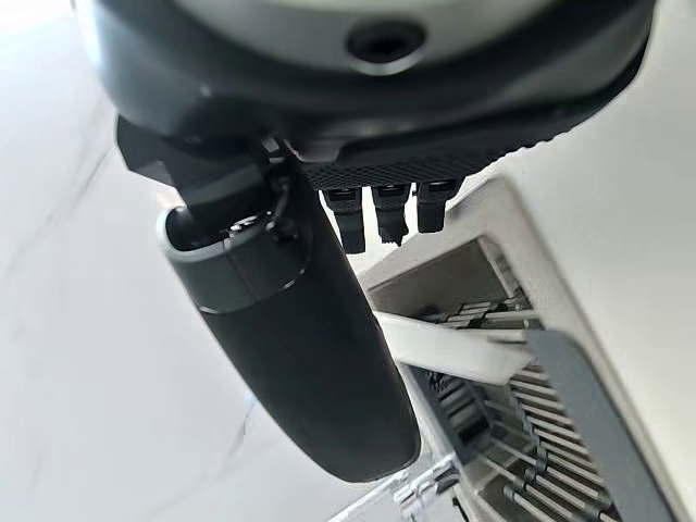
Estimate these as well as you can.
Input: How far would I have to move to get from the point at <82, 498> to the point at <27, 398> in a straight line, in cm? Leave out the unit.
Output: 16.8
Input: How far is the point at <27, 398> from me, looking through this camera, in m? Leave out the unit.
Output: 0.481
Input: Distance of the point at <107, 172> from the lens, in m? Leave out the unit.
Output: 0.536
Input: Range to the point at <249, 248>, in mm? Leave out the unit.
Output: 52
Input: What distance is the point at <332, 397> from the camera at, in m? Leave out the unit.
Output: 0.063
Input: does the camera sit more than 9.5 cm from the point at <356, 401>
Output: Nope
